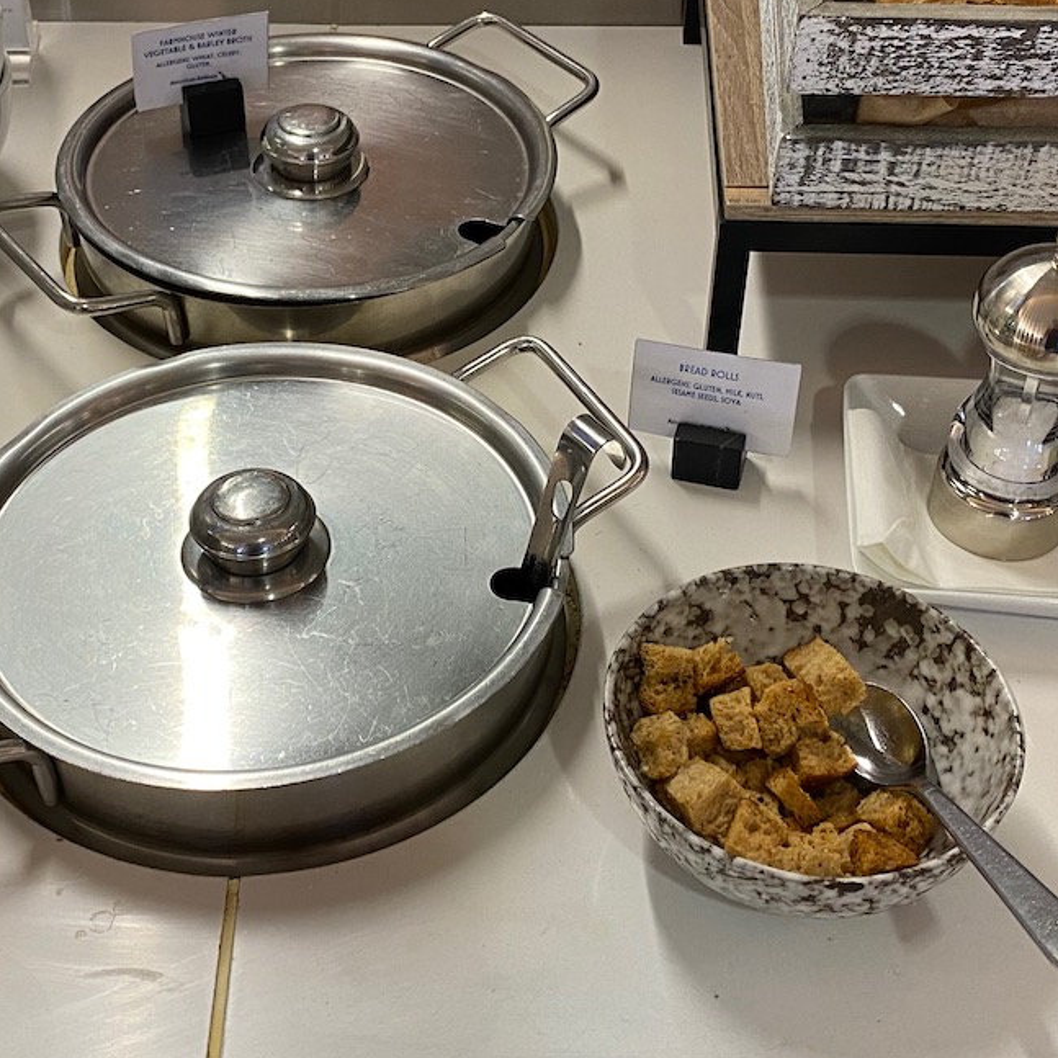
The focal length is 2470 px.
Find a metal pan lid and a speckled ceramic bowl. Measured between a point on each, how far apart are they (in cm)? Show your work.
Metal pan lid: pixel (246, 566), depth: about 92.3 cm
Speckled ceramic bowl: pixel (874, 654), depth: about 91.8 cm
Gap across the image: about 23.6 cm
Depth gap = 92.3 - 91.8 = 0.5 cm
Straight-line distance = sqrt(gap across the image^2 + depth gap^2) = sqrt(23.6^2 + 0.5^2) = 23.6 cm
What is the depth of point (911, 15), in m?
0.91
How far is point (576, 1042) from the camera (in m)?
0.83
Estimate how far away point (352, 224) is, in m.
1.10
